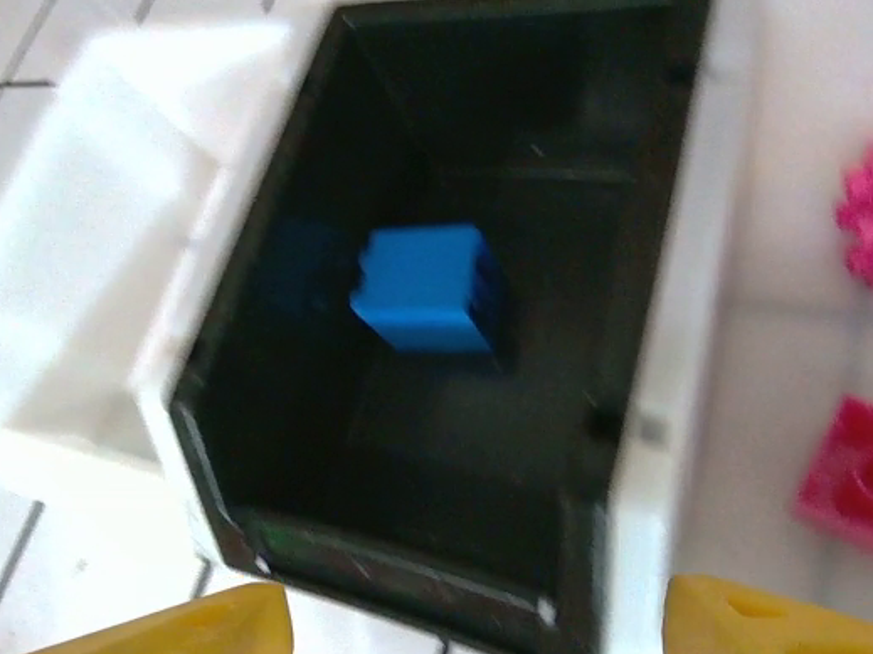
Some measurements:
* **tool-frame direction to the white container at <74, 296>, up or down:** down
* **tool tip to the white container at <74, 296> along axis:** 18.5 cm
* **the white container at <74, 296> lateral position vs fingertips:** 15.9 cm to the left
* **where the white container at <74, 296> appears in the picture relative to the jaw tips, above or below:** above
